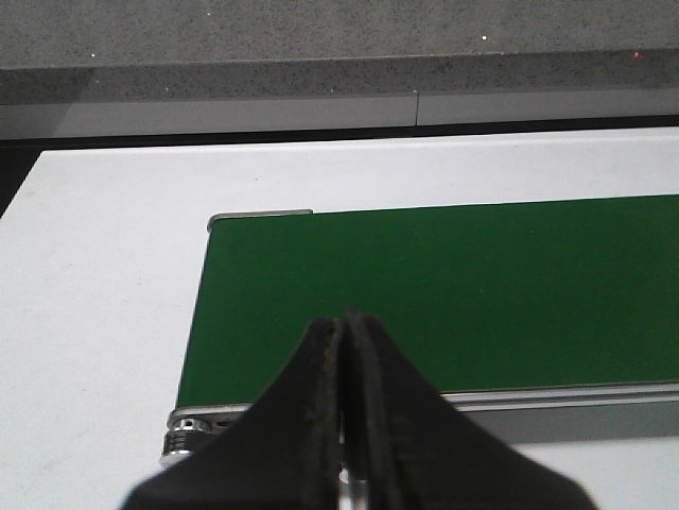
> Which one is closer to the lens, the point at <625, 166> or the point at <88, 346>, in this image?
point at <88, 346>
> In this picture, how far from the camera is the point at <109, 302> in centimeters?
43.0
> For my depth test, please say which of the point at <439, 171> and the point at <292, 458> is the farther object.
point at <439, 171>
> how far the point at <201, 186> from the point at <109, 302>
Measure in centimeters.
15.2
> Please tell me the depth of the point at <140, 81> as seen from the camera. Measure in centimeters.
52.6
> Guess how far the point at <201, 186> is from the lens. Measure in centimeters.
53.0
